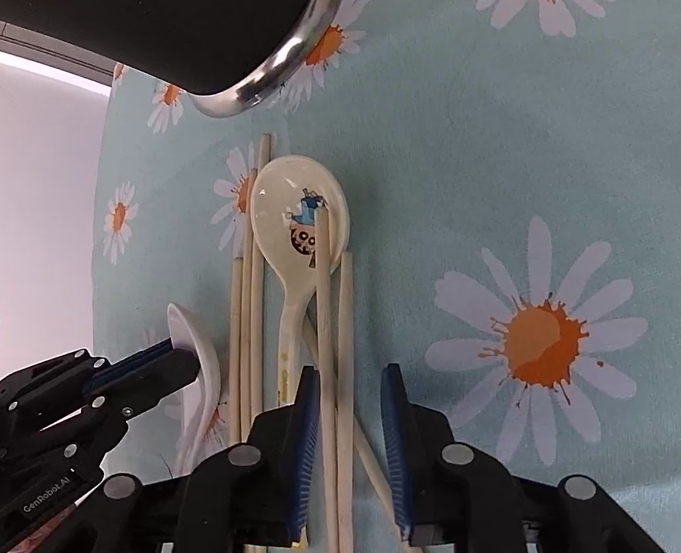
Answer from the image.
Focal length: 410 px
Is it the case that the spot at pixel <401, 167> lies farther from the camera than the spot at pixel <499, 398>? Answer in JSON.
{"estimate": true}
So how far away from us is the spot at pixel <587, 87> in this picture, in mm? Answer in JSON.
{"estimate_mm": 98}
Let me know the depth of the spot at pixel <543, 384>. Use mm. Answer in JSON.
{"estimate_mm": 101}
